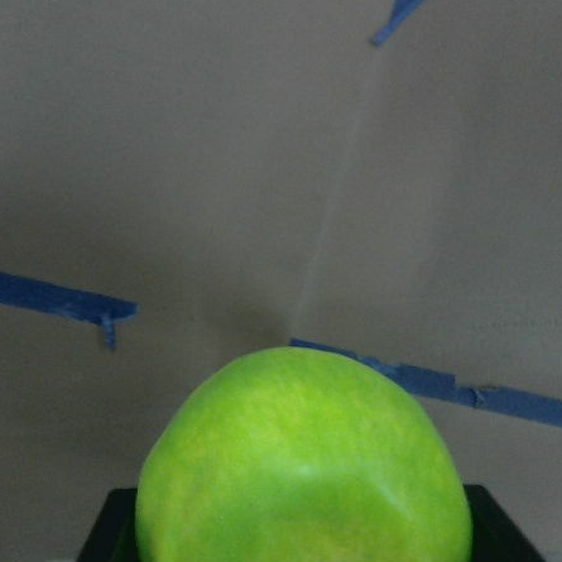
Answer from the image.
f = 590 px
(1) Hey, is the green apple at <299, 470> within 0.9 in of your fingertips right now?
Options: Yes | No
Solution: No
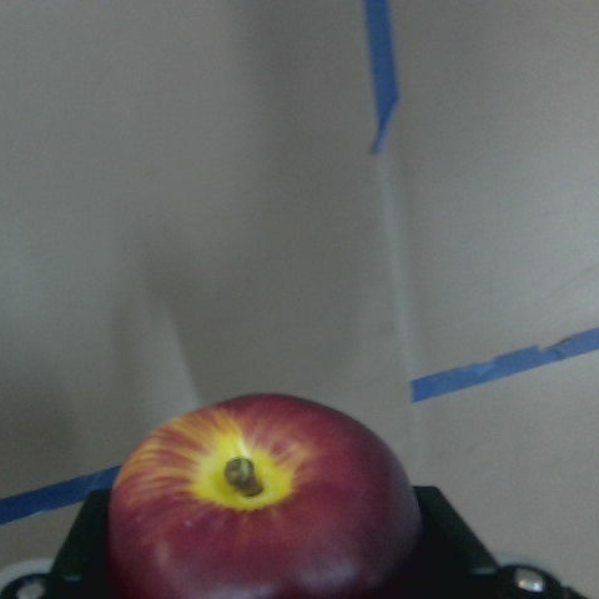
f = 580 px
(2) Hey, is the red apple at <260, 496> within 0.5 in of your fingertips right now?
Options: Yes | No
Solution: No
